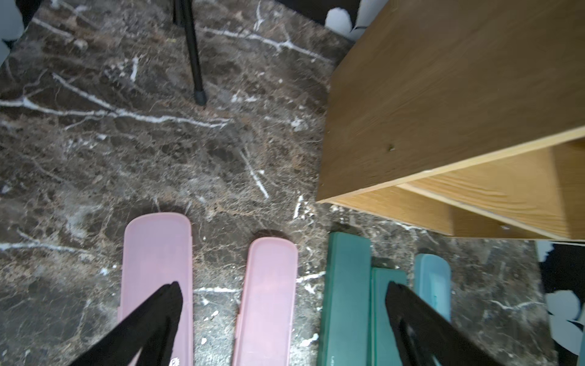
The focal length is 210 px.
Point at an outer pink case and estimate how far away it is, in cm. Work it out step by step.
Position in the image: (265, 318)
Opposite edges: (241, 300), (293, 305)
Size in the image = sqrt((293 - 241)^2 + (305 - 300)^2) = 52 px
Actual size: about 7.3 cm
Distance from the camera = focal length * actual size / size in the image = 210 * 7.3 / 52 = 29.5 cm
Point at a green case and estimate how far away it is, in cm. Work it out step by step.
Position in the image: (346, 296)
Opposite edges: (323, 298), (369, 302)
Size in the image = sqrt((369 - 323)^2 + (302 - 298)^2) = 46 px
Actual size: about 7.3 cm
Distance from the camera = focal length * actual size / size in the image = 210 * 7.3 / 46 = 33.3 cm
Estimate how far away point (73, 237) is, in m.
0.245
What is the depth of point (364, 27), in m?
0.485
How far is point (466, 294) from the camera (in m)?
0.427
